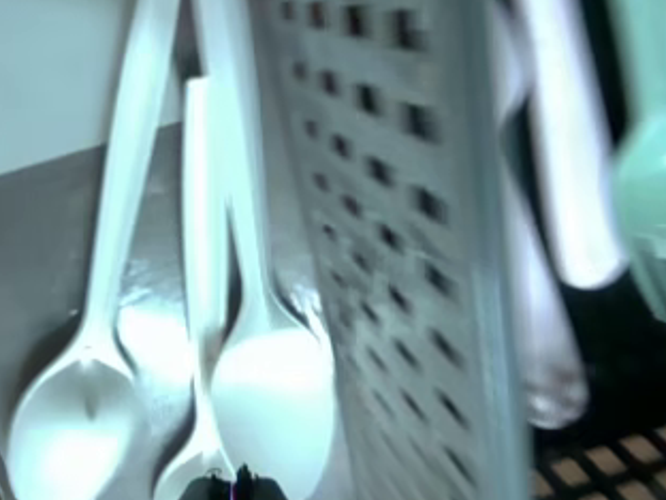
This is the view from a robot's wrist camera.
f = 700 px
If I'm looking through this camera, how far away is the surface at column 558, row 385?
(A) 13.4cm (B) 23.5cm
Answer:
B
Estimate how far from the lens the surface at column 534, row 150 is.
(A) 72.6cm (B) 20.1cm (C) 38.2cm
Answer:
B
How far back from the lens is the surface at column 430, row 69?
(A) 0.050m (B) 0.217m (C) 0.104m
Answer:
C
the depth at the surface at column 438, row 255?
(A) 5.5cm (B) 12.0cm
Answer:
B
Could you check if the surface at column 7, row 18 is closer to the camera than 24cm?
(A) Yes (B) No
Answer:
A
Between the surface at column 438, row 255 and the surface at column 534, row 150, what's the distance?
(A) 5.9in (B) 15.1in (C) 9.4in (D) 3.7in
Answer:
D
